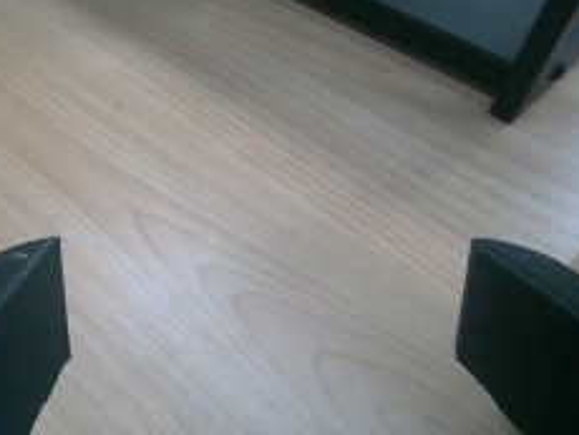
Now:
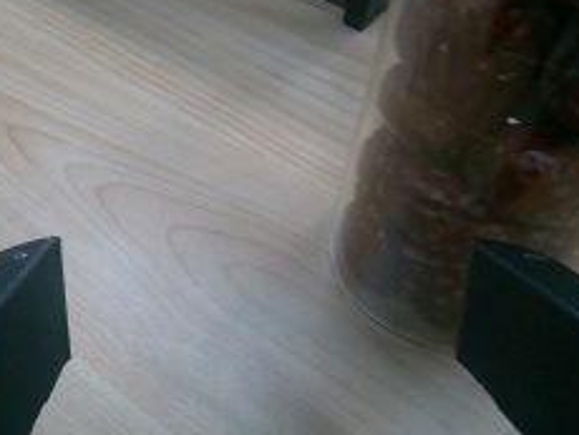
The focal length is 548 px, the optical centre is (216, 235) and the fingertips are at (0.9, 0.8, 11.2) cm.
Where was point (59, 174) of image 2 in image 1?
[191, 276]
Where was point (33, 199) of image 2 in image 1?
[165, 305]
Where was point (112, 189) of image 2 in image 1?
[249, 300]
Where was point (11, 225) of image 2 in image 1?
[140, 334]
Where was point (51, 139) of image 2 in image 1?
[182, 233]
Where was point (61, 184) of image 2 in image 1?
[194, 289]
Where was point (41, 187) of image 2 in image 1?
[172, 290]
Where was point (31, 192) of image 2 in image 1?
[162, 295]
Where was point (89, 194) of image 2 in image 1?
[225, 303]
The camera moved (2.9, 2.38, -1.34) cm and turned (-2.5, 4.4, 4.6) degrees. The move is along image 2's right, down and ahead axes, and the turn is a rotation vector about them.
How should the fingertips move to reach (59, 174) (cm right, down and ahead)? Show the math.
Match in image 1: (191, 276)
Lens distortion: small
Corrected for the turn = (191, 276) rotated by (2.5, -4.4, -4.6) degrees = (151, 256)
Disparity in x = 151 - 59 = 92 px
Pixels from centre = 151 - 216 = -65 px
Depth = (focal length · move right - pixels from centre · move ahead) / disparity = (548 · 2.9 - (-65) · (-1.34)) / 92 = (1589.2 - 87.1) / 92 = 1502.1 / 92 = 16.3 cm
Right of the camera = (x - centre x) · depth / focal length = (59 - 216) · 16.3 / 548 = -4.7 cm
Down from the camera = (y - centre y) · depth / focal length = (174 - 235) · 16.3 / 548 = -1.8 cm
Offset = (right, down, depth) - fingertips = (-4.7, -1.8, 16.3) - (0.9, 0.8, 11.2) = (-5.6, -2.6, 5.1) cm
Would closing now pinch that exact spot? no
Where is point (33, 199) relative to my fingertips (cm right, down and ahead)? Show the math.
Match in image 1: (165, 305)
Lens distortion: small
Corrected for the turn = (165, 305) rotated by (2.5, -4.4, -4.6) degrees = (127, 287)
Disparity in x = 127 - 33 = 94 px
Pixels from centre = 127 - 216 = -89 px
Depth = (focal length · move right - pixels from centre · move ahead) / disparity = (548 · 2.9 - (-89) · (-1.34)) / 94 = (1589.2 - 119.26) / 94 = 1469.94 / 94 = 15.6 cm
Right of the camera = (x - centre x) · depth / focal length = (33 - 216) · 15.6 / 548 = -5.2 cm
Down from the camera = (y - centre y) · depth / focal length = (199 - 235) · 15.6 / 548 = -1.0 cm
Offset = (right, down, depth) - fingertips = (-5.2, -1.0, 15.6) - (0.9, 0.8, 11.2) = (-6.1, -1.8, 4.4) cm
Would closing now pinch that exact spot? no
